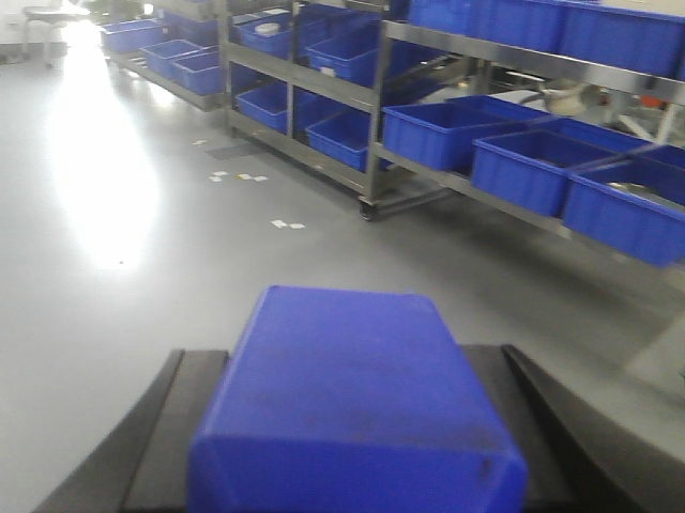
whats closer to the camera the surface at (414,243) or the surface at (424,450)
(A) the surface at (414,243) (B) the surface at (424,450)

(B) the surface at (424,450)

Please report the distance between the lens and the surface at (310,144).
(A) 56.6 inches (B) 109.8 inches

(B) 109.8 inches

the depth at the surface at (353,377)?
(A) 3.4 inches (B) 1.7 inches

(A) 3.4 inches

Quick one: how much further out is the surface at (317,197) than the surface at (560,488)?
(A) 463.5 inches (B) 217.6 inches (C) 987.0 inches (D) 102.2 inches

(D) 102.2 inches

